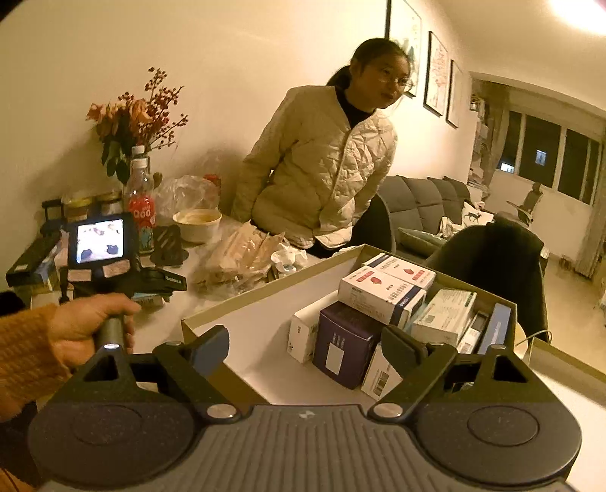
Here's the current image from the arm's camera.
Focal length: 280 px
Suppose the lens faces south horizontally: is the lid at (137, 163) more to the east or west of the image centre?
east
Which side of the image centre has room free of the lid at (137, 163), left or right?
right
